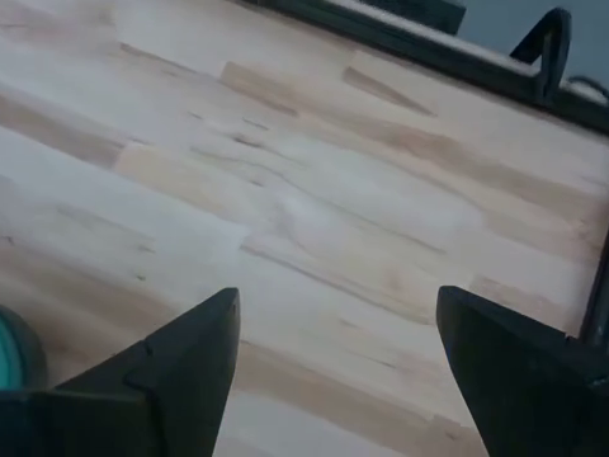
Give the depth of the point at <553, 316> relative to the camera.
0.382 m
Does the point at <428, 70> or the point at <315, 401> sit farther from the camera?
The point at <428, 70>
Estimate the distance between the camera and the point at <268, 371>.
0.369 m
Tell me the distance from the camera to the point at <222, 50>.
0.429 m
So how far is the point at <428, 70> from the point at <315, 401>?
0.346 m
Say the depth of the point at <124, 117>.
0.414 m
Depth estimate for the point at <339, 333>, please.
0.377 m
